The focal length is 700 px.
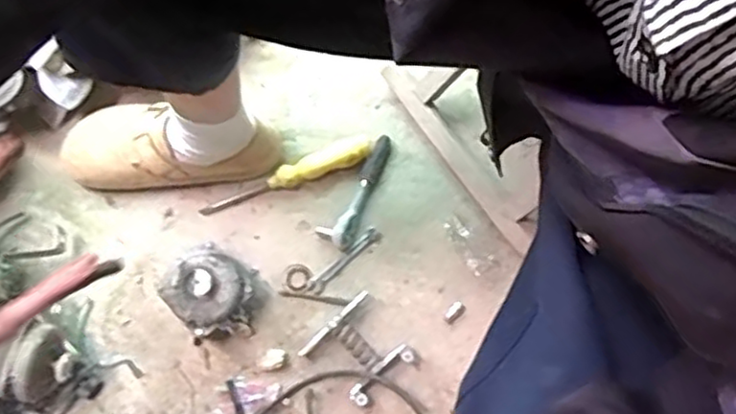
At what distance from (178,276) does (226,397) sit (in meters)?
0.140

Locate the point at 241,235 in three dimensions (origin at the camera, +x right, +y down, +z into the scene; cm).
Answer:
(-14.6, 3.3, 80.4)

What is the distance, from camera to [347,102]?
858mm

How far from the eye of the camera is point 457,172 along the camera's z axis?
0.801 m

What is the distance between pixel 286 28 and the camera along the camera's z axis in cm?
50.6

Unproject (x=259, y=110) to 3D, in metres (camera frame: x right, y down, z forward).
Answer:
(-0.135, -0.119, 0.865)

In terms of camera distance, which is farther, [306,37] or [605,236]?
[306,37]

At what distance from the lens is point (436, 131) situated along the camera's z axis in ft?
2.680

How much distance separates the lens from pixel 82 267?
34.9 cm

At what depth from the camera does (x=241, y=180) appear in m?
0.817

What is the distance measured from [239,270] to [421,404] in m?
0.242

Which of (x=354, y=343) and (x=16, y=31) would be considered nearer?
(x=16, y=31)

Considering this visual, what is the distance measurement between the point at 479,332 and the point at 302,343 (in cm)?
19.6

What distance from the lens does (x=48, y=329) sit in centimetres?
71.2

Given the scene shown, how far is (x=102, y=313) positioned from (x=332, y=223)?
0.896 feet

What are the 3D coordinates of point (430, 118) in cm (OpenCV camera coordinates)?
(7.4, -10.5, 82.5)

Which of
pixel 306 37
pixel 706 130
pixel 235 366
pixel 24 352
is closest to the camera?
pixel 706 130

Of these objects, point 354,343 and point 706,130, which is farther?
point 354,343

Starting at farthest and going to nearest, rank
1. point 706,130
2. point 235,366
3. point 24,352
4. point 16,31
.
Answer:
point 235,366
point 24,352
point 16,31
point 706,130

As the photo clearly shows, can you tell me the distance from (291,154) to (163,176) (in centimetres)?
15.0

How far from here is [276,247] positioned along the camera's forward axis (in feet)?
2.627

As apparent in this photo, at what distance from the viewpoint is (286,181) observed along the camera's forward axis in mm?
808

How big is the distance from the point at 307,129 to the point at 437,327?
0.919ft
